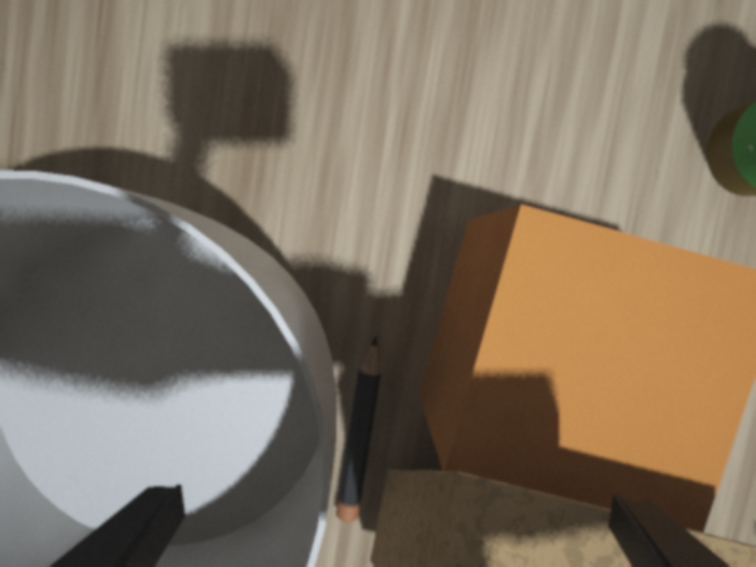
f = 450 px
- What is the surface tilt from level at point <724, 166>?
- 90°.
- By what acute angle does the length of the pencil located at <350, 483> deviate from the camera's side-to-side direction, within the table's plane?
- 81°.
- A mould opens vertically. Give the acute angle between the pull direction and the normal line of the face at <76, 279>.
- 0°.
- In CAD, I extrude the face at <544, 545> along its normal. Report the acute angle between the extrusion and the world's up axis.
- 28°.
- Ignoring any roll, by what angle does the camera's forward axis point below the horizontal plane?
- 85°.
